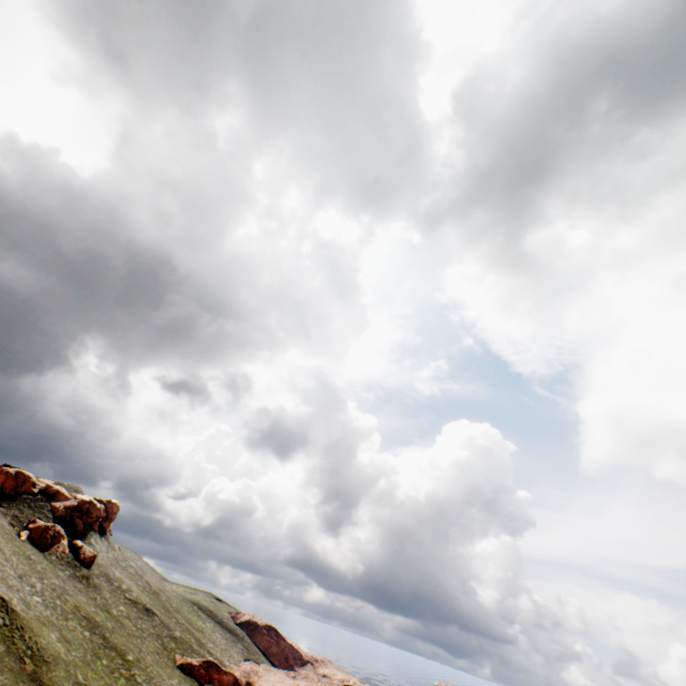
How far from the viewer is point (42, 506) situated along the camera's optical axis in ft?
214

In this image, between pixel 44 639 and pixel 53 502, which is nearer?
pixel 44 639

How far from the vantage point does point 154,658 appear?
53969 mm

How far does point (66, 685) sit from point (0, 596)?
1115cm

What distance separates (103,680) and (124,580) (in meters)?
35.0

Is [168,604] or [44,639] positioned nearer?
[44,639]

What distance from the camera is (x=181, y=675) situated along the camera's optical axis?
55812 mm

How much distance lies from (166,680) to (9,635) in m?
28.8

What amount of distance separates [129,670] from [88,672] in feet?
31.8

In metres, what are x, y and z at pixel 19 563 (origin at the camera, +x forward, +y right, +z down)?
(48.34, -45.55, 31.05)

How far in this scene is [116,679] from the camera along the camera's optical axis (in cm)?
4216

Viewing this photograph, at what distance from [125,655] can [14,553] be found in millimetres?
21486

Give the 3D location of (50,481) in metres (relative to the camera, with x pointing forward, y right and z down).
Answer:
(71.50, -60.89, 28.94)

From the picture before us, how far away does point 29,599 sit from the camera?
41.4m

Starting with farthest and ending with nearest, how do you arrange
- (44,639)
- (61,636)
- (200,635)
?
(200,635) > (61,636) > (44,639)

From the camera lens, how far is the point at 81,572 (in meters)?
58.9

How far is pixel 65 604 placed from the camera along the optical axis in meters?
48.3

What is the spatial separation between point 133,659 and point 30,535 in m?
27.9

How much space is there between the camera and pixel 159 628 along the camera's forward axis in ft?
209

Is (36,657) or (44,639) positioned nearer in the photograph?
(36,657)

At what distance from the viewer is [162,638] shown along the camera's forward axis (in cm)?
6169

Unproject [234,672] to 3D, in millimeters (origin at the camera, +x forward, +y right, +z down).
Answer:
(65125, -20657, 62581)

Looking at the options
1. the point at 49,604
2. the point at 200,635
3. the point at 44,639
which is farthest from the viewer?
the point at 200,635
